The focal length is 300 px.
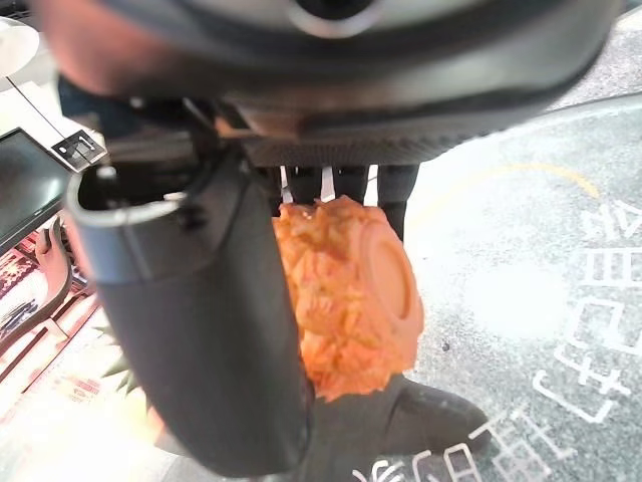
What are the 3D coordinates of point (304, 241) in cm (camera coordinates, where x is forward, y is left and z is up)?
(11.0, 0.6, 0.4)

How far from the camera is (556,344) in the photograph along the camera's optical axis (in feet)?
0.381

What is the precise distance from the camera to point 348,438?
0.123 meters

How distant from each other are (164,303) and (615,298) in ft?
0.496

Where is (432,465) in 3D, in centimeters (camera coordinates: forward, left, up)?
(11.2, -4.1, -7.8)

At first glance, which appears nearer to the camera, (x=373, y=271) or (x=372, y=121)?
(x=372, y=121)

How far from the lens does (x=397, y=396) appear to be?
0.433 feet

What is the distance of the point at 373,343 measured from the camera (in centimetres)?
10.2

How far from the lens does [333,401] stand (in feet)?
0.409

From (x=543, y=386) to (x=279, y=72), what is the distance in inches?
5.16

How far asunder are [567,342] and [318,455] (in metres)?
0.104

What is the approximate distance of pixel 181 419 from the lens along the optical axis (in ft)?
0.206

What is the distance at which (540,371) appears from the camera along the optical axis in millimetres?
113

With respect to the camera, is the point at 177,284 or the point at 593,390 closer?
the point at 177,284

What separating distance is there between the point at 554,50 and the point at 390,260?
0.079 meters

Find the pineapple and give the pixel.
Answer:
[346, 295]

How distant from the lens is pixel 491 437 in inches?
4.25
